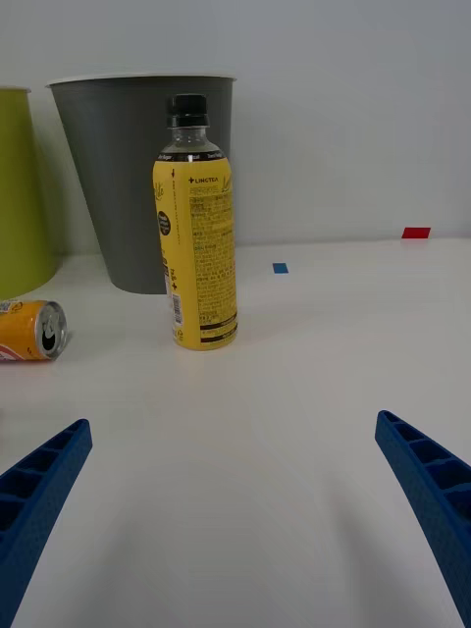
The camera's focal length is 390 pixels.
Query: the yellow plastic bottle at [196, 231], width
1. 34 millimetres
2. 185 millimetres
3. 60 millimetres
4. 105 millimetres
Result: 3. 60 millimetres
